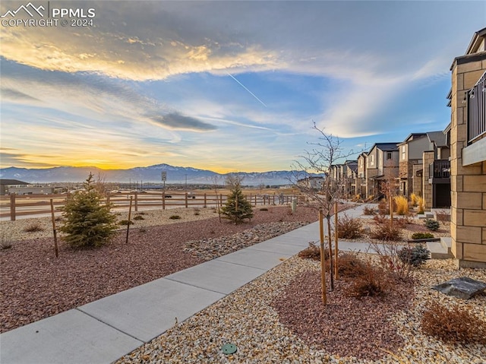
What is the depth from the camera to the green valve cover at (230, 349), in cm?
271.9
